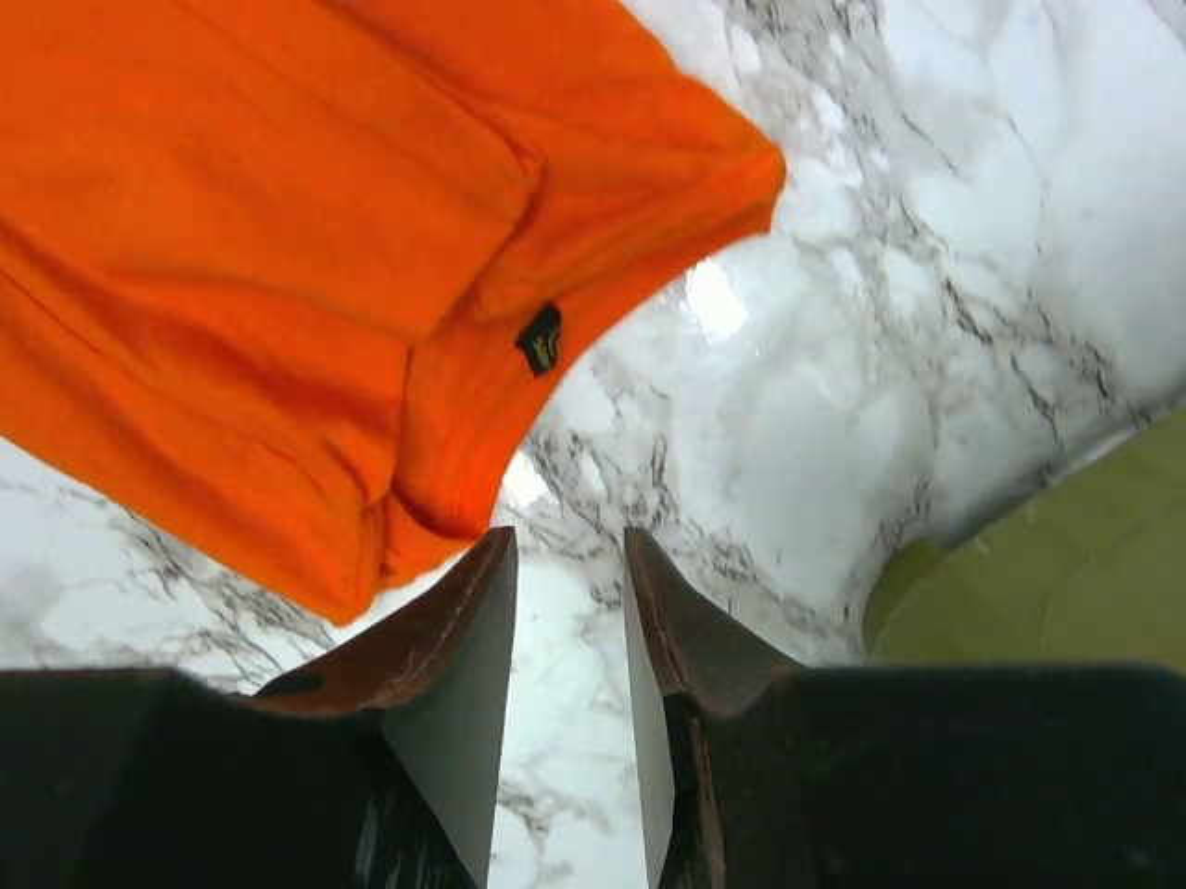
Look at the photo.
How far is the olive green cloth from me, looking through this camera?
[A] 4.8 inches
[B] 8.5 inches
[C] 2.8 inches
B
